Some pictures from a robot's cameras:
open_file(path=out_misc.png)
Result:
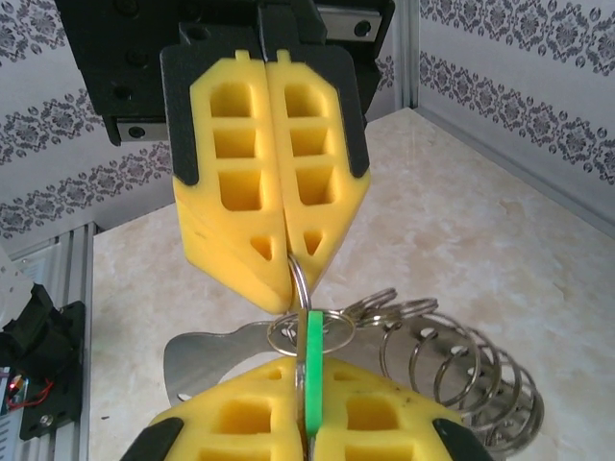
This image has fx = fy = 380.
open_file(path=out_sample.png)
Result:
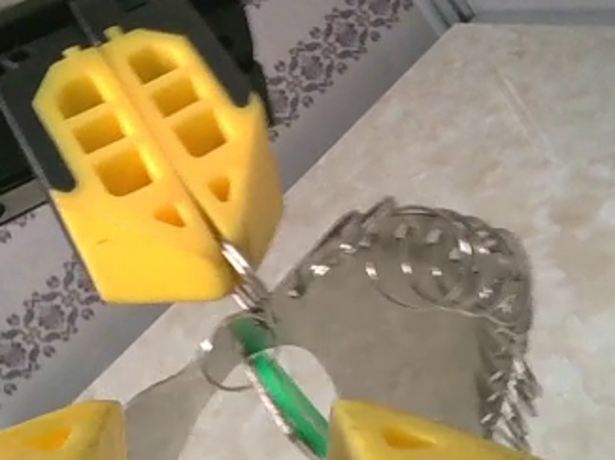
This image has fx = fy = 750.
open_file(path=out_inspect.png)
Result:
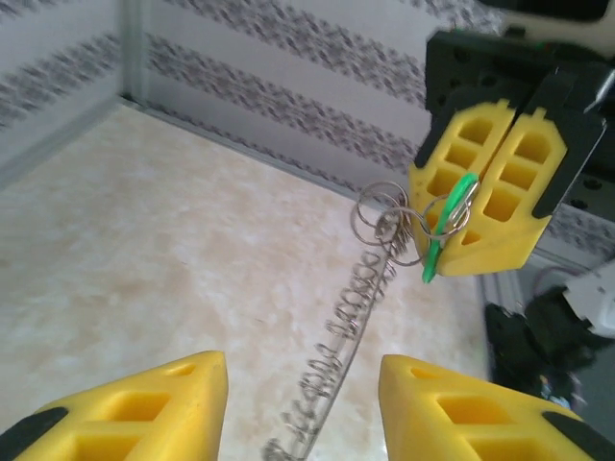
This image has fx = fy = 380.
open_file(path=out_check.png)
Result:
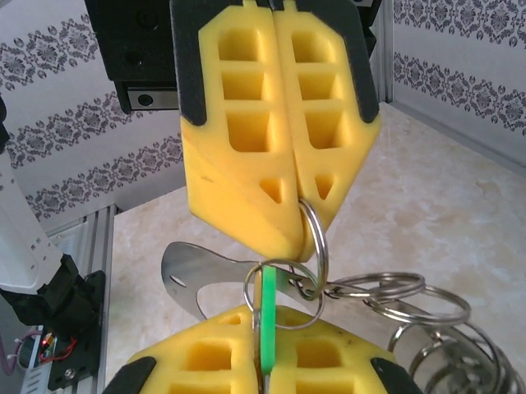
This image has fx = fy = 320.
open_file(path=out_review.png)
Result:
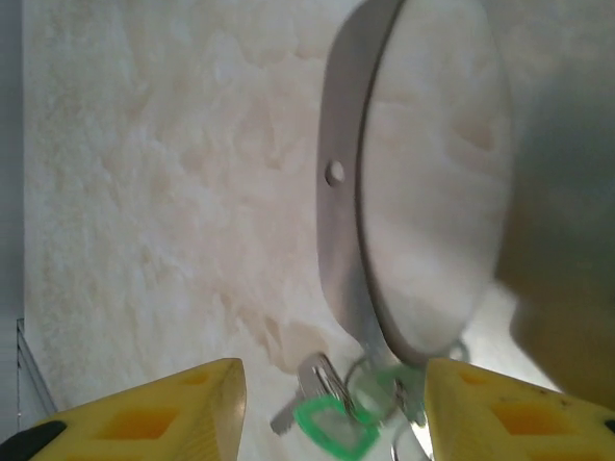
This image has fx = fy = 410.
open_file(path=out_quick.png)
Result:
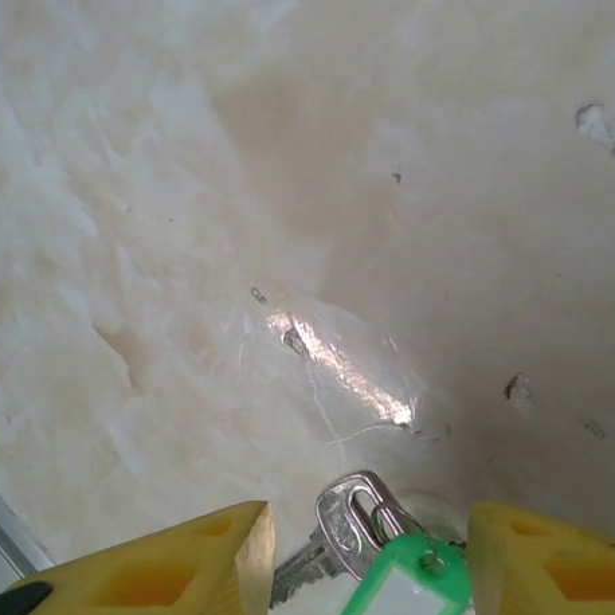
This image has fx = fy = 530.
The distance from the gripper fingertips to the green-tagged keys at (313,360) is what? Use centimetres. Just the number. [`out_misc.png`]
5.1

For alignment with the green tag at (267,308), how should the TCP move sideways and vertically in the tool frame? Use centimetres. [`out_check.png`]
right by 0.0 / up by 2.6

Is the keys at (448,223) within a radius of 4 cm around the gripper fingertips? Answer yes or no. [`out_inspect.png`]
no

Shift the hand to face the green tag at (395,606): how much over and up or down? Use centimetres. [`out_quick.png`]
right by 0.6 / down by 4.1

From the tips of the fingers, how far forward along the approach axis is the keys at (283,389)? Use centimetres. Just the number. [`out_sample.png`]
4.2

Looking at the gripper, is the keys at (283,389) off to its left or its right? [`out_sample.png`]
right

